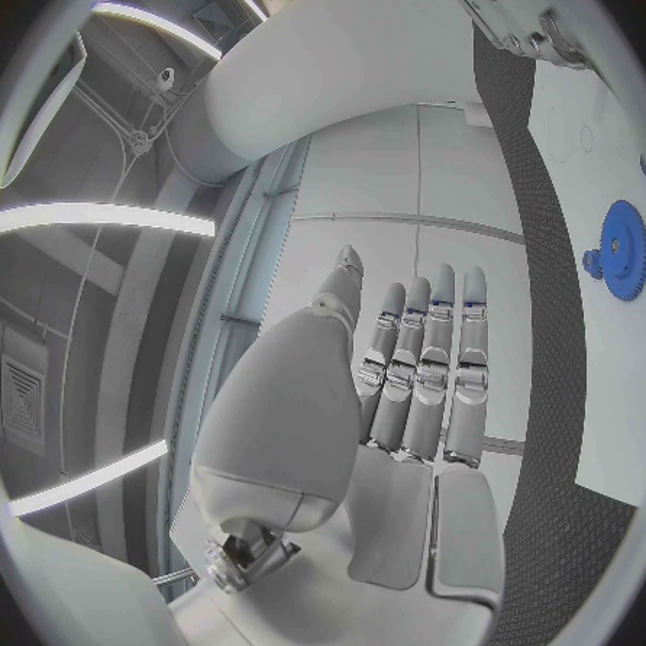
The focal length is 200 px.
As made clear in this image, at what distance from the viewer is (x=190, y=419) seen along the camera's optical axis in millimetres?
1392

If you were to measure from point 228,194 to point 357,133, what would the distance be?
118.3 cm

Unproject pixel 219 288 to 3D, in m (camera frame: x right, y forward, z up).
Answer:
(-0.896, 1.566, 0.239)

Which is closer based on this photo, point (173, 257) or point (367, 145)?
point (367, 145)

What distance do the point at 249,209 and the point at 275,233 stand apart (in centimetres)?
36.8

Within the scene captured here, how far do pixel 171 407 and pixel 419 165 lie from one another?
7.141 ft

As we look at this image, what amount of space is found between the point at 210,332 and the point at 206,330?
47mm

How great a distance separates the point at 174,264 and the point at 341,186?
1405 mm

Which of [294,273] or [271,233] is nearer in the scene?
[294,273]

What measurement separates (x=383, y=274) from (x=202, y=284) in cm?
133.7

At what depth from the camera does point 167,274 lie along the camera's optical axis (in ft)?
4.317

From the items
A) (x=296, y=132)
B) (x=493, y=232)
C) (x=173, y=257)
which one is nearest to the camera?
(x=493, y=232)

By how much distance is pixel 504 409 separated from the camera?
58.0cm

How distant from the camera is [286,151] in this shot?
6.253ft

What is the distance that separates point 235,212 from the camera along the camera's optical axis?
1.563 metres

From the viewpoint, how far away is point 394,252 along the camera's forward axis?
0.906 metres

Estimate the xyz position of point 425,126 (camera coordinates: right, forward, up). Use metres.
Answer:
(0.673, 0.972, 1.071)

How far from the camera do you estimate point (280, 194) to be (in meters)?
1.765

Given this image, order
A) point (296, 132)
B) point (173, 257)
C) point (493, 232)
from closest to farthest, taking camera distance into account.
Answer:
point (493, 232) < point (296, 132) < point (173, 257)

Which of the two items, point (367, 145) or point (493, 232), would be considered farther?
point (367, 145)

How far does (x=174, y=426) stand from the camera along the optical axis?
4.137 ft

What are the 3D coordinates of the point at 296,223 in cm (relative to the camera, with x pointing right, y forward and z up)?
(-18.0, 123.9, 52.7)

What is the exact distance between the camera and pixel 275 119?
100.5 centimetres
